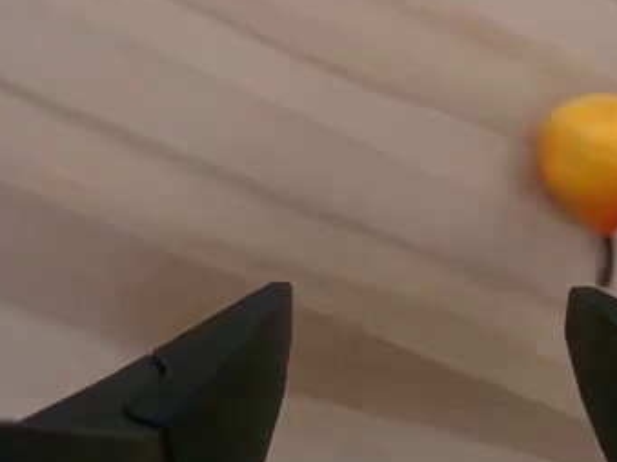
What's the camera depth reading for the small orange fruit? Approximately 0.137 m.
